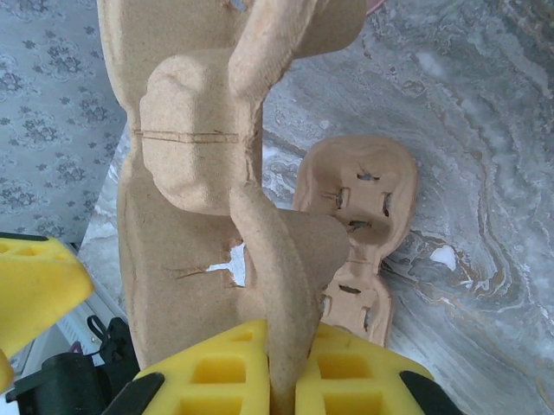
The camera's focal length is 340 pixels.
Q: What's the depth of the point at column 518, row 341 in this frame?
[A] 25.7 centimeters
[B] 49.4 centimeters
A: [A]
Q: What's the depth of the point at column 234, row 201 in this frame?
[A] 3.8 centimeters
[B] 21.5 centimeters
[C] 6.7 centimeters
[D] 12.0 centimeters
A: [C]
Q: What's the depth of the point at column 477, row 55 in this frame?
[A] 19.3 centimeters
[B] 12.7 centimeters
[C] 29.4 centimeters
A: [C]
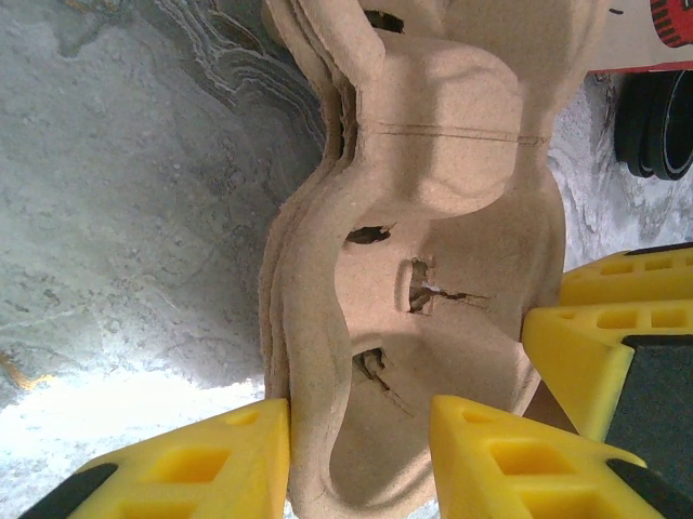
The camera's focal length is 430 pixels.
Q: What's the depth of the point at column 423, row 325 in this frame?
[A] 16.1 centimeters
[B] 11.2 centimeters
[C] 23.1 centimeters
A: [A]
Q: What's the depth of the point at column 391, row 322 in this frame?
[A] 67.4 centimeters
[B] 15.8 centimeters
[C] 32.6 centimeters
A: [B]
Q: What's the depth of the point at column 371, row 378 in this frame?
[A] 14.7 centimeters
[B] 30.8 centimeters
A: [A]
